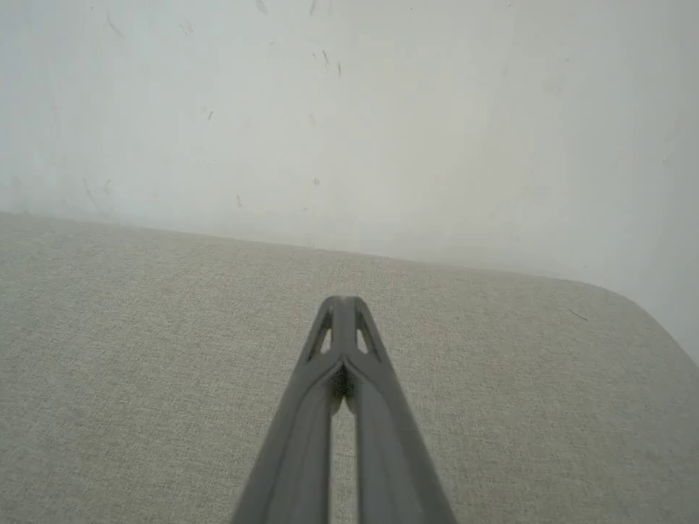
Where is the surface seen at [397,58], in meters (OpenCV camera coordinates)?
(0.059, -0.249, 0.437)

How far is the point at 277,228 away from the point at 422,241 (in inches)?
9.45

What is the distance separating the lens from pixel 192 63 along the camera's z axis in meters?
0.466

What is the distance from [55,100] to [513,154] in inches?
26.35

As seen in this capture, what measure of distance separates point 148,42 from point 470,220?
50.9 centimetres

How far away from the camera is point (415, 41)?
0.425 metres

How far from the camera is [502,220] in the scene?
543mm

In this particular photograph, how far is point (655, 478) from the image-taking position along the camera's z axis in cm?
23.9

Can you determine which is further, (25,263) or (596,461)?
(25,263)

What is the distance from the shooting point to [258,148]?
52.3cm

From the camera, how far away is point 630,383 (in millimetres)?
315

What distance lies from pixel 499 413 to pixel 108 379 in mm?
283

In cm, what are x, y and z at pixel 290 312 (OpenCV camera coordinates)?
(-5.5, 4.7, 33.2)

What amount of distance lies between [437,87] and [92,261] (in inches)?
17.68

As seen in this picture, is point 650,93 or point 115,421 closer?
point 115,421

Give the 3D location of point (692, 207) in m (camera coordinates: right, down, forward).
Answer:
(0.483, -0.078, 0.496)

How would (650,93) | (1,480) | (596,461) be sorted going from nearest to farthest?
(1,480), (596,461), (650,93)

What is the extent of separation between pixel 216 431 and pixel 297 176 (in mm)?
393

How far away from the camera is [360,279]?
0.397 metres

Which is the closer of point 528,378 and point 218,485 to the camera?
point 218,485

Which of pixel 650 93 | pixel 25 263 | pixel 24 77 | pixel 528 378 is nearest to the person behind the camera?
pixel 528 378

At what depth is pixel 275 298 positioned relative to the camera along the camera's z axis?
34.9cm

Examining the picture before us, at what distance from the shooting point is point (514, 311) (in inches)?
15.04
